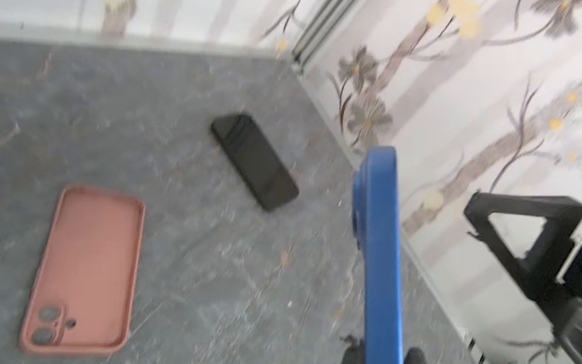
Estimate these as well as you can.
farther from camera: the surface at (x=544, y=149) than the surface at (x=258, y=19)?
No.
Give me the range from the camera to the surface at (x=256, y=11). I need it in m. Answer in a sentence.
It's 0.747 m away.
Check if the surface at (x=581, y=135) is closer to camera than the surface at (x=271, y=351).
No.
